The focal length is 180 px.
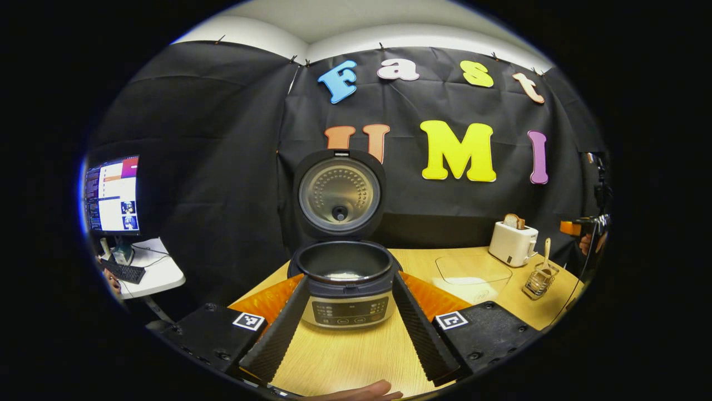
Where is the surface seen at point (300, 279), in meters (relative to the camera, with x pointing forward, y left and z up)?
(0.133, 0.047, -0.076)

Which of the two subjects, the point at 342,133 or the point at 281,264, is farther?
the point at 281,264

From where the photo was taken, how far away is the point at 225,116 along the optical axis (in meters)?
0.576

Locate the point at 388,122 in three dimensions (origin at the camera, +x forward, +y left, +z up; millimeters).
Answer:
(697, -147, 396)

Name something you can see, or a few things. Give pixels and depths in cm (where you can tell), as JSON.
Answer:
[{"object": "wooden worktop", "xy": [356, 357]}, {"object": "dark inner pot", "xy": [344, 263], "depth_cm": 40.4}, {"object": "small white side table", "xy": [156, 272]}, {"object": "monitor", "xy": [110, 193]}]

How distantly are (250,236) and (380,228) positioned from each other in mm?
622

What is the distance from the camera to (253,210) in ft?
2.462

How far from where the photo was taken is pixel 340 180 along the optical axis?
15.71 inches

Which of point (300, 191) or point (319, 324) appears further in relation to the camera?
point (300, 191)

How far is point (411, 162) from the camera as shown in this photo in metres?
0.676

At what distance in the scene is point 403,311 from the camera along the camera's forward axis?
102 millimetres

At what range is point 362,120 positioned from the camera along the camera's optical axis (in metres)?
0.737

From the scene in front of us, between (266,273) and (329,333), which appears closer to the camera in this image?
(329,333)

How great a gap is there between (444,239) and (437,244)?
42mm

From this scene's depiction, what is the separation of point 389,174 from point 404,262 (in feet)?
1.298

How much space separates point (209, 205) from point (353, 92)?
93.1 cm

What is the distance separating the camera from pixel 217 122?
55.6cm

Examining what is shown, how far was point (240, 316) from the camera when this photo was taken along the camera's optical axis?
0.058 metres
